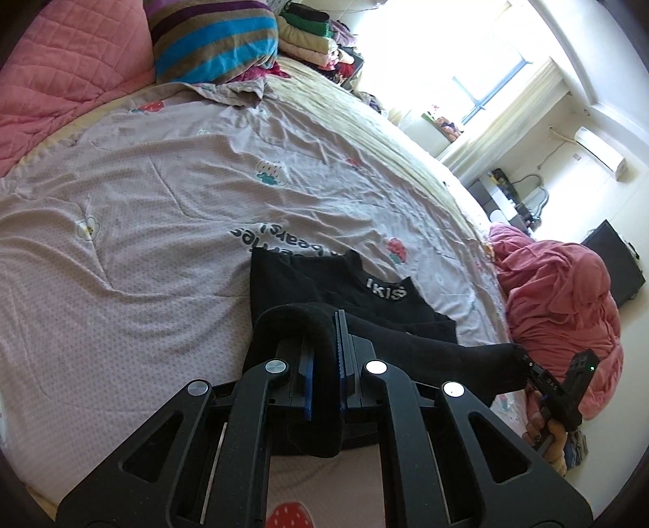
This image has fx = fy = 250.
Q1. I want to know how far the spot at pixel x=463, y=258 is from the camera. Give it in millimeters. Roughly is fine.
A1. 708 millimeters

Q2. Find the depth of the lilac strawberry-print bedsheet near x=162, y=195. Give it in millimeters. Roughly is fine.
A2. 255 millimeters

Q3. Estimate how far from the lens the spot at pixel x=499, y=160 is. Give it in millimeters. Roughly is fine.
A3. 2449 millimeters

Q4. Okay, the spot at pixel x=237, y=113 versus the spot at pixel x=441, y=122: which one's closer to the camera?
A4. the spot at pixel x=237, y=113

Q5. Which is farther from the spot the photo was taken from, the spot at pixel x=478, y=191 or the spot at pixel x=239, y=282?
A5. the spot at pixel x=478, y=191

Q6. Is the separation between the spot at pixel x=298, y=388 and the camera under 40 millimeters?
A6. no

